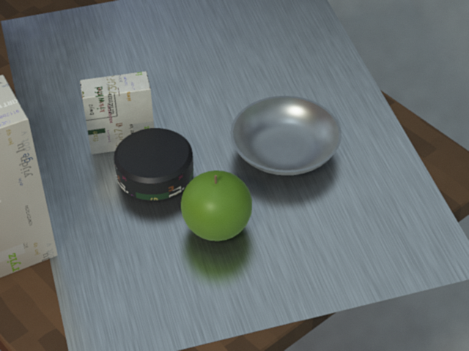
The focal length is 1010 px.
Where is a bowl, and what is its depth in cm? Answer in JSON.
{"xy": [286, 134], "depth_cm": 115.2}
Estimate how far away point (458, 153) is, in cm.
113.5
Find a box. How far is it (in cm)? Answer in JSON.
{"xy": [116, 108], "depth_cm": 109.7}
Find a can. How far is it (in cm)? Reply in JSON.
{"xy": [154, 164], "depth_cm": 107.9}
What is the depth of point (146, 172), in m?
1.071
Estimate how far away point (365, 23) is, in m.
2.290
